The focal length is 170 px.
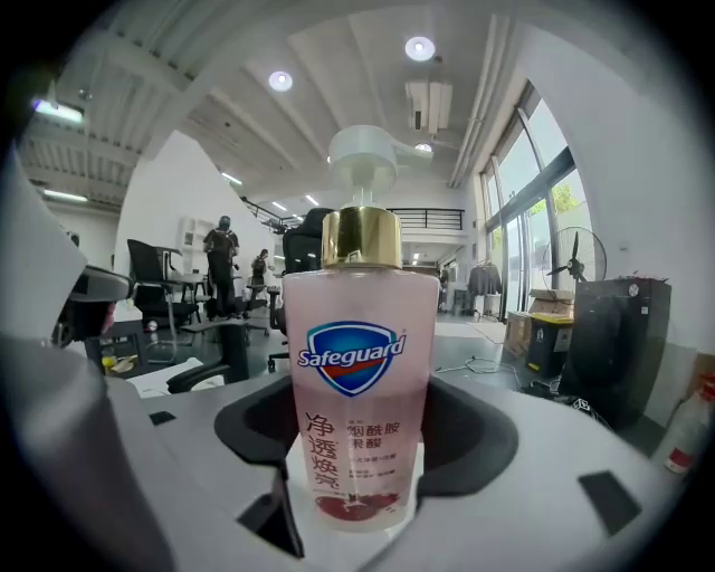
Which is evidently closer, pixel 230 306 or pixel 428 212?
pixel 230 306

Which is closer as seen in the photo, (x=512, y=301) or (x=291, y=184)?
(x=512, y=301)

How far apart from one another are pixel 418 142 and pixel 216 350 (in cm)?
702.3

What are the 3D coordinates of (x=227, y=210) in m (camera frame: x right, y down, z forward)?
(-3.432, -2.011, 3.418)

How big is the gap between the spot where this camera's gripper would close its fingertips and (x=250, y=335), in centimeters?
237.5

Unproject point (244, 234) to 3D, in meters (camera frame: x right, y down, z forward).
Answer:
(-3.332, -1.563, 4.104)

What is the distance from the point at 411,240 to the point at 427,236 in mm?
620

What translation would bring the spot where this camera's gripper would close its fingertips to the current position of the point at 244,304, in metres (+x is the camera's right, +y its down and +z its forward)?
(-1.328, 0.123, 1.585)

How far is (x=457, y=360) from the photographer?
5.378ft

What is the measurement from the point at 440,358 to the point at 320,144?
775.9 cm

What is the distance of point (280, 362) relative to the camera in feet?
4.448

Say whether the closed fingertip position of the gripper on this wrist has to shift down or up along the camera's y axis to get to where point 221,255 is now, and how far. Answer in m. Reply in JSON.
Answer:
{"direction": "up", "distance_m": 0.415}

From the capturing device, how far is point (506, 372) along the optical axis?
1258 millimetres

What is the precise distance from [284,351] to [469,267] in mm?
5939

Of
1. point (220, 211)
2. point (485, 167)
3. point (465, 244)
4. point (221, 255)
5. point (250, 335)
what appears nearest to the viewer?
point (221, 255)

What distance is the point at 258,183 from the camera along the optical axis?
6.637 m

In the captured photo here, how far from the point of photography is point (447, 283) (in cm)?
617.2

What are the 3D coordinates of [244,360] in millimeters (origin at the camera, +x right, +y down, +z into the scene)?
(-176, 107, 213)

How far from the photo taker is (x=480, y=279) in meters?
3.794

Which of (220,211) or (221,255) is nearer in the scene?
(221,255)

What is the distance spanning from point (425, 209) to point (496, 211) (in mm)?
2726

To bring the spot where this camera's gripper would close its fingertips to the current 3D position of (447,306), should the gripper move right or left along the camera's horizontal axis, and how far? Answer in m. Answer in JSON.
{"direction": "right", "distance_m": 3.315}

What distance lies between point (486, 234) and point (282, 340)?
6.006 metres

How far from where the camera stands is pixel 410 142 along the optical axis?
4.601 metres

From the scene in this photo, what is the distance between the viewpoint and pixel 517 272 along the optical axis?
303.7cm

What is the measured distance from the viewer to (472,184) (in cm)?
459.5

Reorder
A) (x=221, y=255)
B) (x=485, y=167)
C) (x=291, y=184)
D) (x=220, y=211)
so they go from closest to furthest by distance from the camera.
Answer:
(x=221, y=255)
(x=220, y=211)
(x=485, y=167)
(x=291, y=184)
